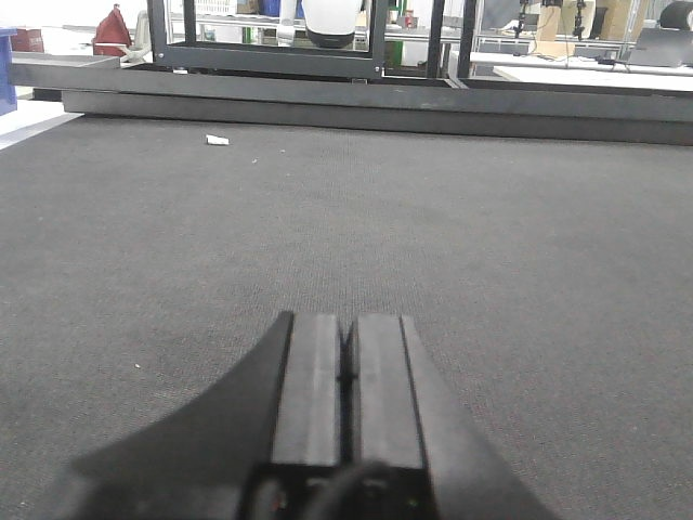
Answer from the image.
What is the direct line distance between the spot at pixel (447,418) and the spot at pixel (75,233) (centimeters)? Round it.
Around 49 centimeters.
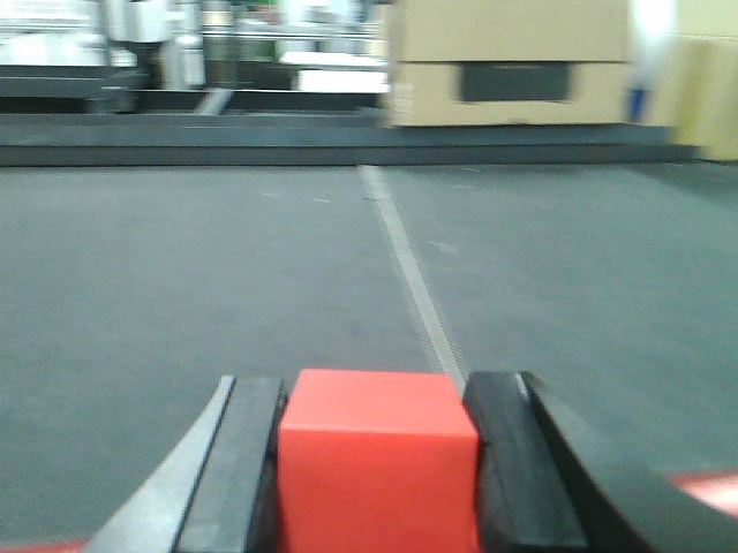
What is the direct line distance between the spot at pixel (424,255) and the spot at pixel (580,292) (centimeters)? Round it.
Around 20 centimeters.
